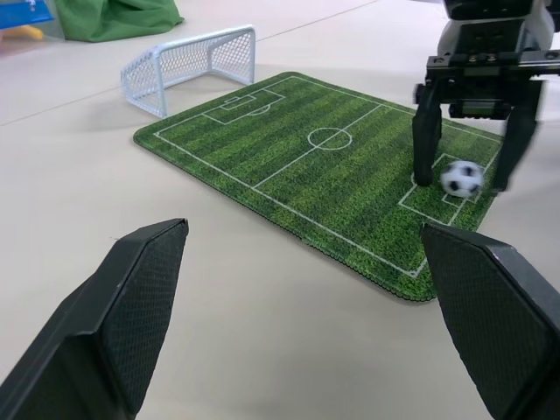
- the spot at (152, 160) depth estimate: 0.245 metres
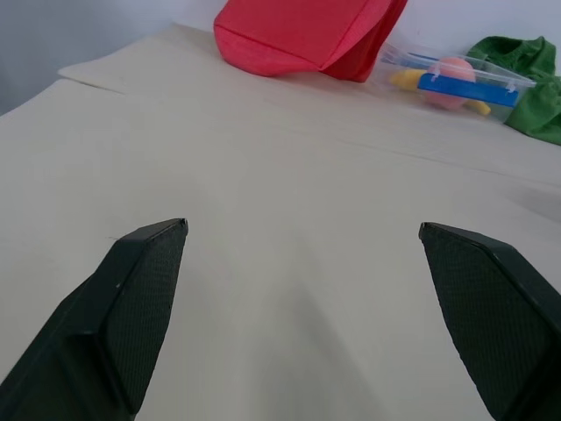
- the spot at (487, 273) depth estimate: 0.071 metres
